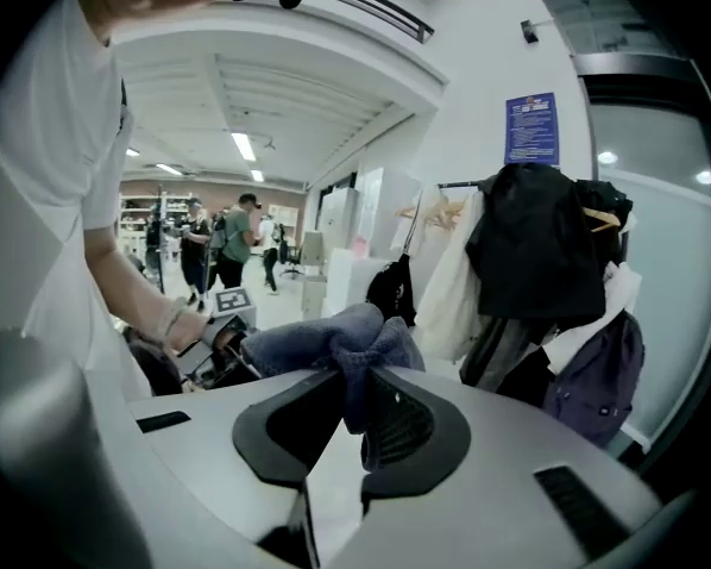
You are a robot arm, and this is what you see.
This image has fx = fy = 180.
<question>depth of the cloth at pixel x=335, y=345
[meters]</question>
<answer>Approximately 0.098 m.</answer>
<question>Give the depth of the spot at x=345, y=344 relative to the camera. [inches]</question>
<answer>Approximately 3.9 in.</answer>
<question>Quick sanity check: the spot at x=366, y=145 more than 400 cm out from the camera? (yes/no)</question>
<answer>No.</answer>
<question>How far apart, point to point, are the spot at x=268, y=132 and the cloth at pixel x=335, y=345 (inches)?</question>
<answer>Approximately 127.1 in.</answer>
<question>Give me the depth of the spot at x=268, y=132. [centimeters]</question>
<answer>Approximately 199.8 cm.</answer>
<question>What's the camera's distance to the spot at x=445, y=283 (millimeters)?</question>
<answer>Approximately 628 mm.</answer>
